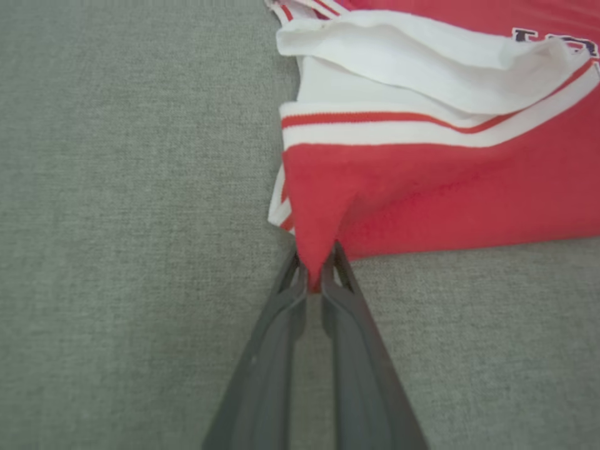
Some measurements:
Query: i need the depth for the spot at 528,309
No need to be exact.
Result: About 0.11 m.
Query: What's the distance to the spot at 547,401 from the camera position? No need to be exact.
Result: About 0.10 m.
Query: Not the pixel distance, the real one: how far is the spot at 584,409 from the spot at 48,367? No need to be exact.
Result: About 0.17 m.
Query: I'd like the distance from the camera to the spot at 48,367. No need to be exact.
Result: About 0.09 m.
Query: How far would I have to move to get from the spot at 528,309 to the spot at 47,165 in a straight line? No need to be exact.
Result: About 0.19 m.
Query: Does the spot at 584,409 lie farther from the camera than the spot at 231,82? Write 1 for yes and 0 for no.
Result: 0
